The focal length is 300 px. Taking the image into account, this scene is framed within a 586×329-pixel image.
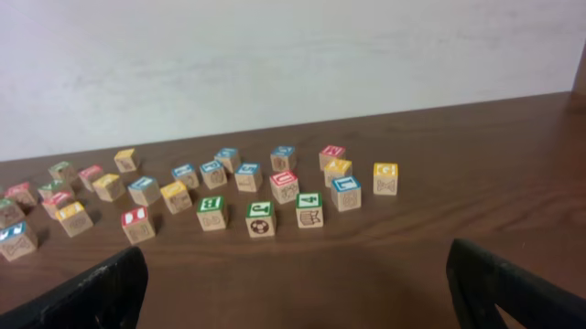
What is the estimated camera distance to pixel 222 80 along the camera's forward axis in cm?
57.9

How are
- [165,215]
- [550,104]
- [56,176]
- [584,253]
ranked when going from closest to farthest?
[584,253] → [165,215] → [56,176] → [550,104]

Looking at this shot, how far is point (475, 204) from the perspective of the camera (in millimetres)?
352

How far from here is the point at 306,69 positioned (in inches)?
22.52

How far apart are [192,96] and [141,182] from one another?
0.744ft

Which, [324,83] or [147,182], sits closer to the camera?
[147,182]

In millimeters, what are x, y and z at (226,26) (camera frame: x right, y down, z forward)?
(-114, -245, 532)

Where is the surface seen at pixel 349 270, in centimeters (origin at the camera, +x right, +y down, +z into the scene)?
(5.9, 10.7, 29.5)

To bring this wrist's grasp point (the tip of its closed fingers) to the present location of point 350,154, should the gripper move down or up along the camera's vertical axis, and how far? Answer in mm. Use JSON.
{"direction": "up", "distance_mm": 48}

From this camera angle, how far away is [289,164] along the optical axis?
0.458 m

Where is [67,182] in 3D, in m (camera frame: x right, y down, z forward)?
(-0.397, 0.034, 0.525)

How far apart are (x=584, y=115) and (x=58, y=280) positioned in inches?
32.12

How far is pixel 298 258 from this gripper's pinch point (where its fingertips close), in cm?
23.2

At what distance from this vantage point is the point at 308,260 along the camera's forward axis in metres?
0.312

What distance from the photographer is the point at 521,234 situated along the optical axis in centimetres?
30.6

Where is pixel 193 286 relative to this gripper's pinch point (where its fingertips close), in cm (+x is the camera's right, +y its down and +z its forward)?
(-9.8, 9.2, 20.8)

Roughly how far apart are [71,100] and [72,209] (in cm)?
30.9

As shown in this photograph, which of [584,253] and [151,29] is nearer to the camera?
[584,253]

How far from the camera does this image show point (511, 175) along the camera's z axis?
0.391 meters

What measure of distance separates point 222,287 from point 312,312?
94 mm

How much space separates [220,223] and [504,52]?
0.607m

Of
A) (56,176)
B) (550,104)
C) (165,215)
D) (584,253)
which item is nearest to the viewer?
(584,253)

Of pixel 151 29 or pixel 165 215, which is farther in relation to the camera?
pixel 151 29

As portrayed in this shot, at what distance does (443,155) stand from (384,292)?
26.9cm

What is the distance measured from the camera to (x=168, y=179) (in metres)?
0.495

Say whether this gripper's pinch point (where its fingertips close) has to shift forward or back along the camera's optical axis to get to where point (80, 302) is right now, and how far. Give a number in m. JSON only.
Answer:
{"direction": "back", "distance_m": 0.028}

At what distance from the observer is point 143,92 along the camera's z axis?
0.588m
